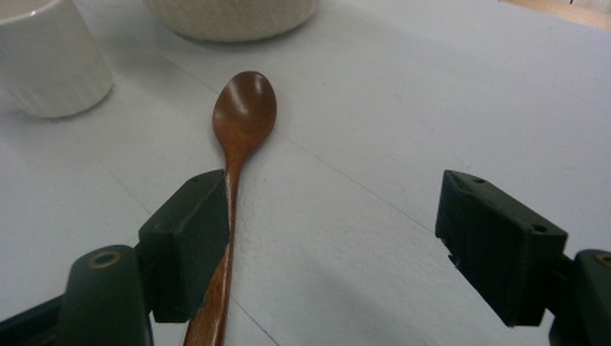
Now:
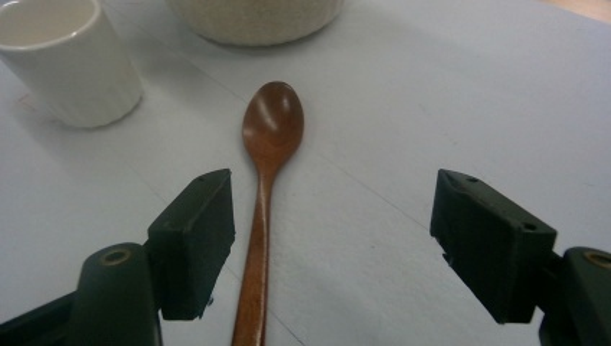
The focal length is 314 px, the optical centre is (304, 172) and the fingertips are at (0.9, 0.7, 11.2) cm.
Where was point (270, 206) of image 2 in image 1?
[237, 191]
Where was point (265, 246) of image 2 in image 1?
[229, 230]
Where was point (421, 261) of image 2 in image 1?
[398, 246]
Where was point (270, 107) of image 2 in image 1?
[242, 96]
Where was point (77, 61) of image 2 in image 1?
[37, 42]
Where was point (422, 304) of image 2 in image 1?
[399, 290]
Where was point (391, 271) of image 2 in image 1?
[365, 256]
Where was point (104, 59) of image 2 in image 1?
[68, 44]
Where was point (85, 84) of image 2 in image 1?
[47, 68]
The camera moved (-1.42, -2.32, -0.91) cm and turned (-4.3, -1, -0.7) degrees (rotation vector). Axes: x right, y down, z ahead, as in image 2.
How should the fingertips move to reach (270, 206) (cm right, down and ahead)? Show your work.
Match in image 1: (237, 191)
Lens distortion: small
Without the rotation = (237, 191) rotated by (4.3, 1, 0.7) degrees = (243, 167)
Disparity in y = 167 - 206 = -39 px
Pixels from centre = 167 - 172 = -5 px
Depth = (focal length * move down - pixels from centre * move ahead) / disparity = (314 * (-2.32) - (-5) * (-0.91)) / (-39) = (-728.48 - 4.55) / (-39) = -733.03 / (-39) = 18.8 cm
Right of the camera = (x - centre x) * depth / focal length = (270 - 304) * 18.8 / 314 = -2.0 cm
Down from the camera = (y - centre y) * depth / focal length = (206 - 172) * 18.8 / 314 = 2.0 cm
From the fingertips = (right, down, depth) - fingertips = (-2.0, 2.0, 18.8) - (0.9, 0.7, 11.2) = (-2.9, 1.3, 7.6) cm
Would the fingertips close on that exact spot? no
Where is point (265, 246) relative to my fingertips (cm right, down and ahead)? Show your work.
Match in image 1: (229, 230)
Lens distortion: small
Without the rotation = (229, 230) rotated by (4.3, 1, 0.7) degrees = (235, 205)
Disparity in y = 205 - 246 = -41 px
Pixels from centre = 205 - 172 = 33 px
Depth = (focal length * move down - pixels from centre * move ahead) / disparity = (314 * (-2.32) - 33 * (-0.91)) / (-41) = (-728.48 - (-30.03)) / (-41) = -698.45 / (-41) = 17.0 cm
Right of the camera = (x - centre x) * depth / focal length = (265 - 304) * 17.0 / 314 = -2.1 cm
Down from the camera = (y - centre y) * depth / focal length = (246 - 172) * 17.0 / 314 = 4.0 cm
From the fingertips = (right, down, depth) - fingertips = (-2.1, 4.0, 17.0) - (0.9, 0.7, 11.2) = (-3.0, 3.3, 5.8) cm
Would the fingertips close on that exact spot? no
